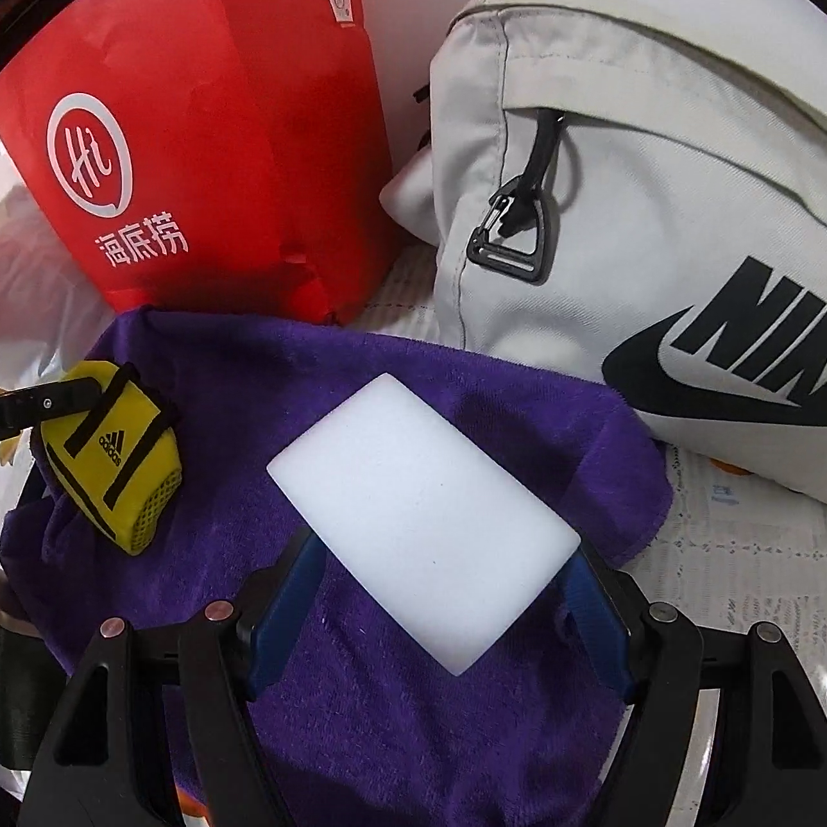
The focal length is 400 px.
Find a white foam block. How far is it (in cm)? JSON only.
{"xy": [445, 538], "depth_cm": 9.9}
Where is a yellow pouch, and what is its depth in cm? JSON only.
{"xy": [113, 457], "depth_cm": 16.2}
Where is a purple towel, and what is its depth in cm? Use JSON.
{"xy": [370, 735], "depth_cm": 11.5}
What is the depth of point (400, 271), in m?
0.25
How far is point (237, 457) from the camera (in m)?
0.18
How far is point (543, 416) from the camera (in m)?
0.15
